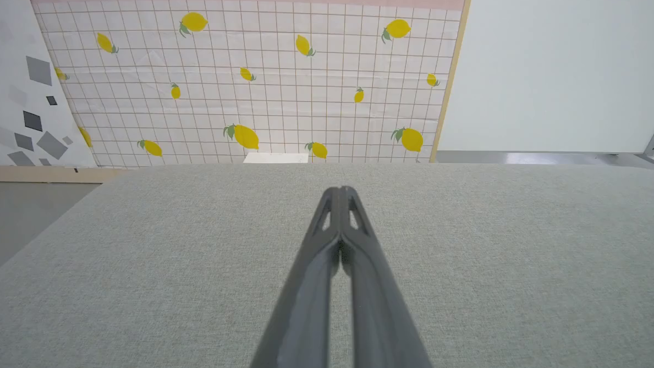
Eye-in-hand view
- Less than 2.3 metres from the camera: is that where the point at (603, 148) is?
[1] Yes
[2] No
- [1]
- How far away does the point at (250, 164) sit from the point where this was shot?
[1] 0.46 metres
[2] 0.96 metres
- [1]
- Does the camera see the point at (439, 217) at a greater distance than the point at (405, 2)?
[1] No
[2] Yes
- [1]
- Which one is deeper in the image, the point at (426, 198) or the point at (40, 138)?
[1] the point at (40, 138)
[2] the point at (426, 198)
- [1]
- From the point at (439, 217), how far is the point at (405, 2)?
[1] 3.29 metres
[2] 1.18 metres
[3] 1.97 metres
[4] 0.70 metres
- [4]
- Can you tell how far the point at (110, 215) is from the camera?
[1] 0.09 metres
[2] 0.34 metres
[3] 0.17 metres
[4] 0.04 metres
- [2]
